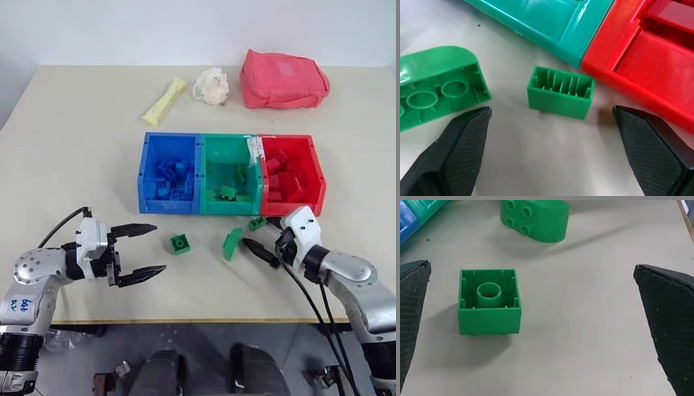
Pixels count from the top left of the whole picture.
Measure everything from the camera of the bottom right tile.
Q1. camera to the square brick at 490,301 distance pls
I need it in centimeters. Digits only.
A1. 15.4

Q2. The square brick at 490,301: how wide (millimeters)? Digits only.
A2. 31

